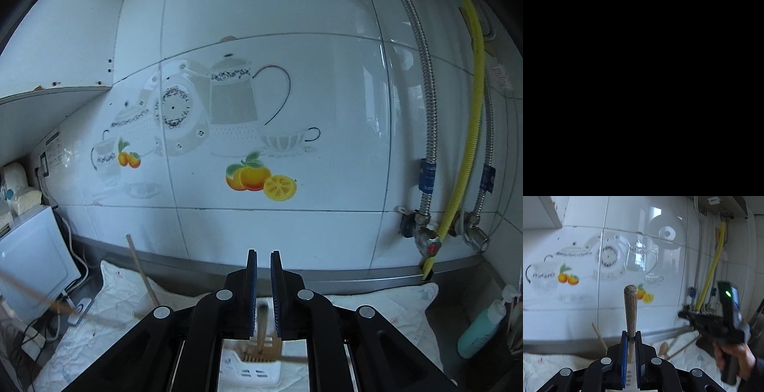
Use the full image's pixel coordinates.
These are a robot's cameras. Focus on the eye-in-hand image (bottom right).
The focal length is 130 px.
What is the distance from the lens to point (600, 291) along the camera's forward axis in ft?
1.284

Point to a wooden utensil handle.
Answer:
[631, 308]

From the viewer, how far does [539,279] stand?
11.52 inches

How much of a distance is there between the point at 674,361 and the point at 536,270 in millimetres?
606

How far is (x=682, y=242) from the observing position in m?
0.494

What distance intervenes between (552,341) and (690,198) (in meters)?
0.796

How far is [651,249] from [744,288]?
1.759 feet

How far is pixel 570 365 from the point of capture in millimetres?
349

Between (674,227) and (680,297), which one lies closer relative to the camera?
(674,227)

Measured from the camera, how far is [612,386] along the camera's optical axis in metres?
0.059

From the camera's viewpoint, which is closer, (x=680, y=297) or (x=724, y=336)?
(x=724, y=336)

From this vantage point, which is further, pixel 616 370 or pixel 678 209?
pixel 678 209

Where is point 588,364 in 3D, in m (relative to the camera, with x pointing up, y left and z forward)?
(-0.241, 0.185, 0.375)

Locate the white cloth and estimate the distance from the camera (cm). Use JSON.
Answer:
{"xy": [549, 368], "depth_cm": 30.7}

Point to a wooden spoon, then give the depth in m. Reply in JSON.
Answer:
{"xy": [663, 347], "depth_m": 0.398}

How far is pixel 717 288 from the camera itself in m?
0.674

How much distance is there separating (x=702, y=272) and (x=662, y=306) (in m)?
0.270

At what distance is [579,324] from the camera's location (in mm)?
381

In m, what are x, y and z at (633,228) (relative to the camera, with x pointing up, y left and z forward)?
(0.212, 0.027, 0.392)

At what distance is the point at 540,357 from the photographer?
0.295 metres
